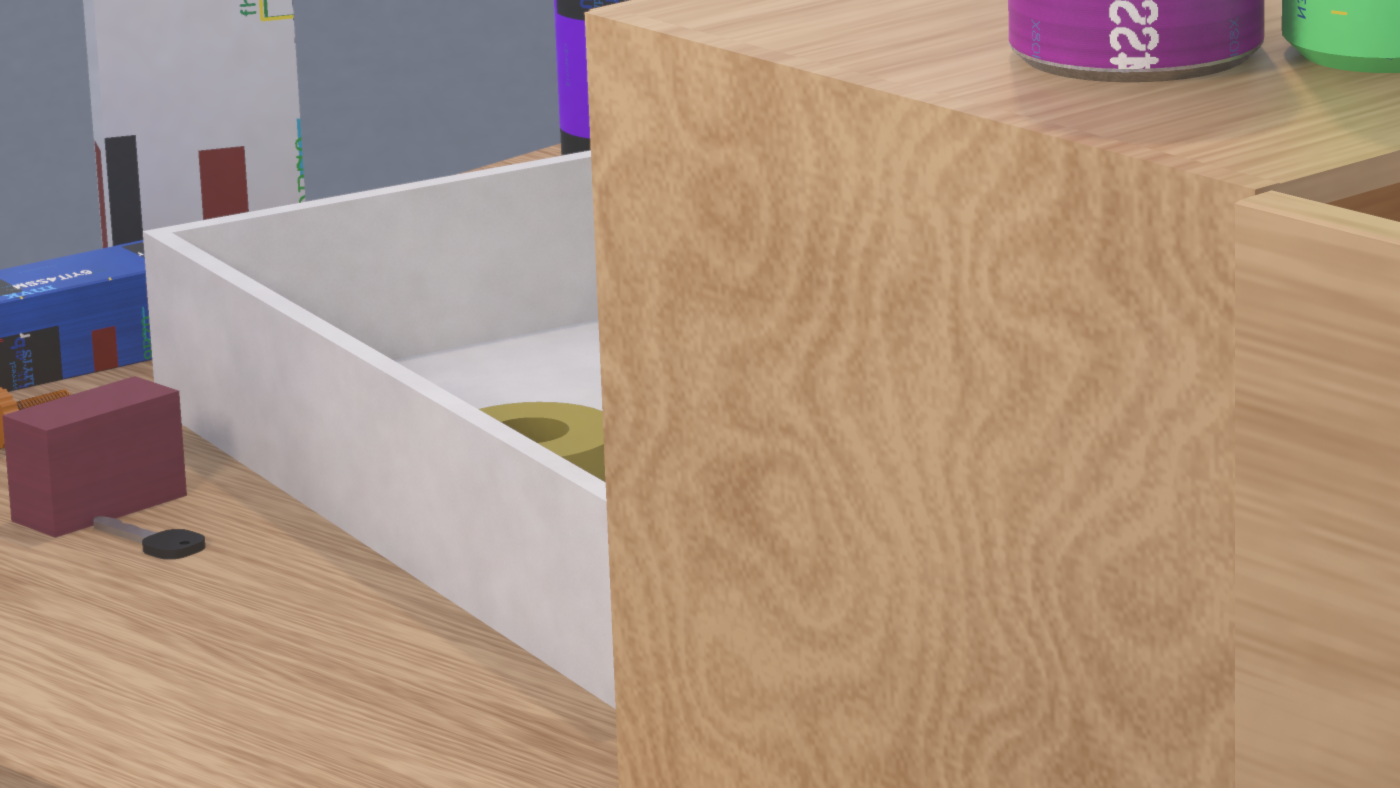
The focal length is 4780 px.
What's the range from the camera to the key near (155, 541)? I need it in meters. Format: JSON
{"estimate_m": 1.8}

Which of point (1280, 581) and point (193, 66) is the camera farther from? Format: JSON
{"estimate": "point (193, 66)"}

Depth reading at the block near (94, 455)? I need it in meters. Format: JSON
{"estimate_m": 1.8}

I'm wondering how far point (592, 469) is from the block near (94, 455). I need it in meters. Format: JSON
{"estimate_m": 0.2}

